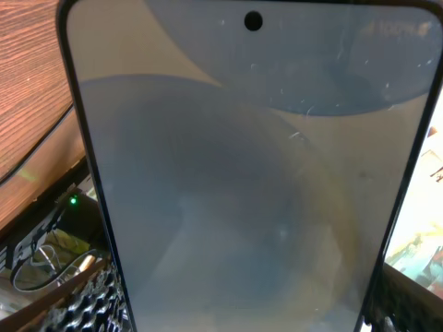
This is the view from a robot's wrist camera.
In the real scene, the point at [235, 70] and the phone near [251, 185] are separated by 26 mm, point to point.
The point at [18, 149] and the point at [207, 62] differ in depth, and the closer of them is the point at [207, 62].
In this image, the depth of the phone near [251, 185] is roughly 71 mm.
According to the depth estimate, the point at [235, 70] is 61 mm from the camera.
